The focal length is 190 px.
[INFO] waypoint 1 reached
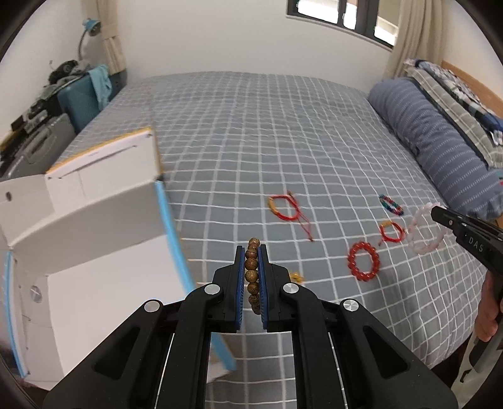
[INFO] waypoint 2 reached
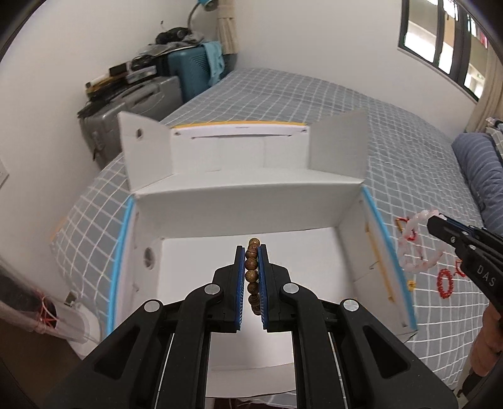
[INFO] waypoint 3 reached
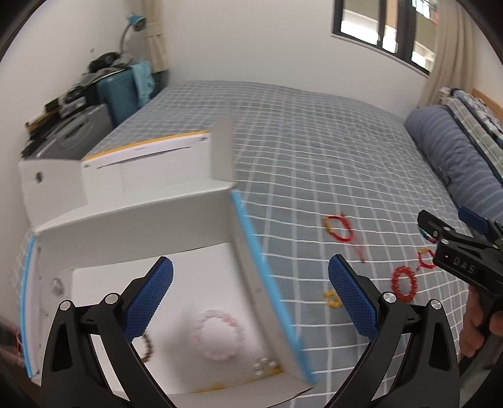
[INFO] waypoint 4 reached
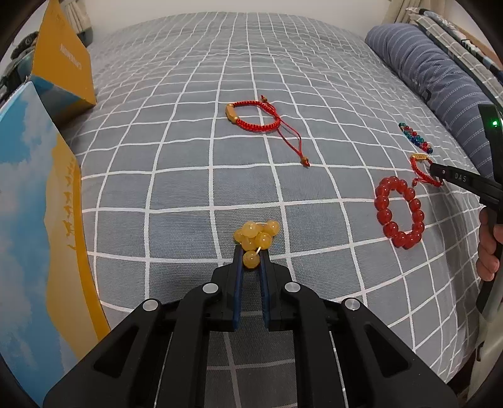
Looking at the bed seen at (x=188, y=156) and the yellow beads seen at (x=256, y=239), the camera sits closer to the yellow beads.
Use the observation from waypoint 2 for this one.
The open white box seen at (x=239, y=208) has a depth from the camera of 27 cm.
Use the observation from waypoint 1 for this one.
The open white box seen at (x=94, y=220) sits 21 cm from the camera.
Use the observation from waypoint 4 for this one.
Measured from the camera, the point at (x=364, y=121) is 22 cm away.
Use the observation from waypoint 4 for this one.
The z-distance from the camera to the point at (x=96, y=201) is 12 cm.
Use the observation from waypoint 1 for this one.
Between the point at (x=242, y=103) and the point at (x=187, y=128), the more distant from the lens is the point at (x=242, y=103).
